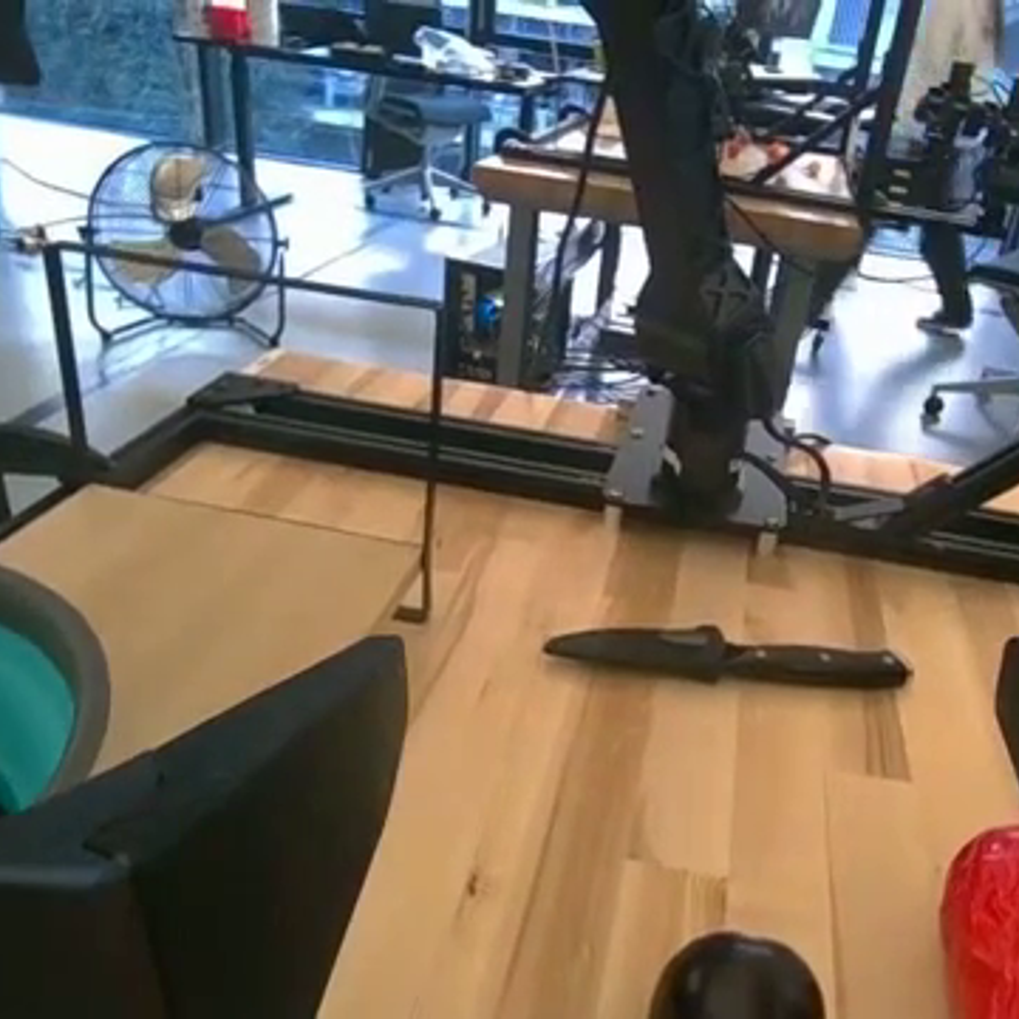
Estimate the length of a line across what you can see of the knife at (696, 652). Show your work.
Real size ~ 19.9 cm
Edge pixels: (547, 645), (903, 664)
Size in pixels = sqrt((903 - 547)**2 + (664 - 645)**2) = 357 px
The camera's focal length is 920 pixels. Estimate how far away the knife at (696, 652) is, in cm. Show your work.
Depth = focal length * real size / size in pixels = 920 * 19.9 / 357 = 51.3 cm
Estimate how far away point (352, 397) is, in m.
0.745
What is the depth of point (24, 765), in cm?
28.4
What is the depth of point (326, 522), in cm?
59.6
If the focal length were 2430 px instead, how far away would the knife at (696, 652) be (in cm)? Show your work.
Depth = focal length * real size / size in pixels = 2430 * 19.9 / 357 = 135.5 cm
